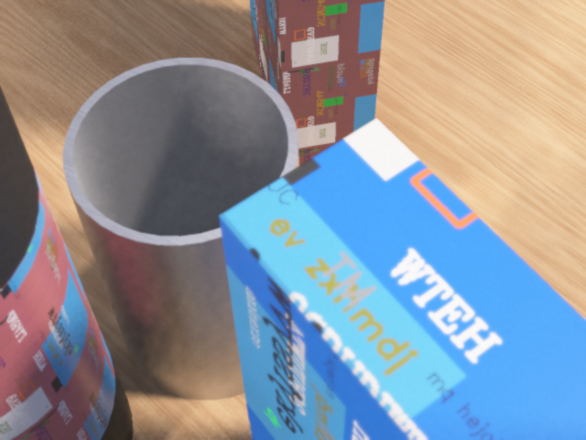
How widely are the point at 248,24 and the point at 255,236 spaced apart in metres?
0.305

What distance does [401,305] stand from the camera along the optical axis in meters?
0.181

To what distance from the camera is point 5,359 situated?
0.242 m

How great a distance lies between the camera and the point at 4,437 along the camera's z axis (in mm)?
269

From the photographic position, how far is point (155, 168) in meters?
0.352

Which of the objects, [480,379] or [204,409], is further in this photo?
[204,409]

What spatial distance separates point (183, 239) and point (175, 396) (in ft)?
0.374

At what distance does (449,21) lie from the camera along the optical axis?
47.6 cm

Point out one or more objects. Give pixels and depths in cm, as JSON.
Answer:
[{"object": "mug", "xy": [175, 182], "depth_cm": 36.4}]

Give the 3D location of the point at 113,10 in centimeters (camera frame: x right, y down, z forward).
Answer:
(-9.0, -10.5, 48.4)

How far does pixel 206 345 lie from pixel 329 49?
0.400 feet

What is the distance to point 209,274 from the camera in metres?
0.290

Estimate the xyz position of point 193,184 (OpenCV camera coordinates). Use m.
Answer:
(-0.038, -0.013, 0.368)

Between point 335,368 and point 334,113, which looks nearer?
point 335,368

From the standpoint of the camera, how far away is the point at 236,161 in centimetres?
35.2

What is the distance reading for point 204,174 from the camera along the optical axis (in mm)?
363

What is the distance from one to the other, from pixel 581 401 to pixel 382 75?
30.5 centimetres

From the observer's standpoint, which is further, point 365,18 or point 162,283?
point 365,18
